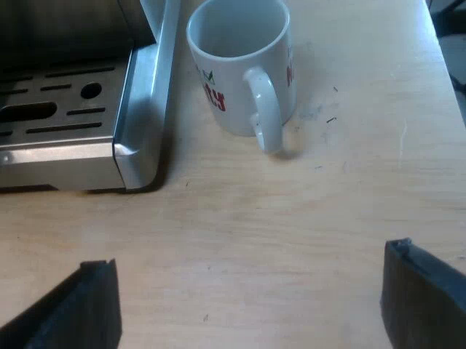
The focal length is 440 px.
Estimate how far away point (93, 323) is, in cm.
9.6
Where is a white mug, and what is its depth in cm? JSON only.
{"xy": [236, 69], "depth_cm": 33.7}
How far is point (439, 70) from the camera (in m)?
0.416
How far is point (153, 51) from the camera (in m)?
0.412
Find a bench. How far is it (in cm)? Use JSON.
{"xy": [306, 240], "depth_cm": 34.6}
